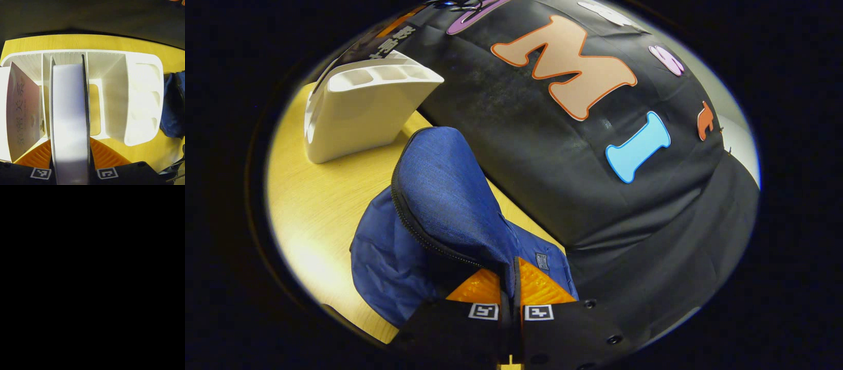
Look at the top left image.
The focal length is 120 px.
Please tell me whether the thick book at (70, 120) or the white bookshelf at (116, 95) is farther from the camera.
The white bookshelf

Now find how far the white bookshelf at (116, 95) is from the spot at (73, 46). Roughly is fine.
~27 centimetres

What's the distance from my viewpoint to the spot at (73, 46)? Roughly is fine.
~42 centimetres

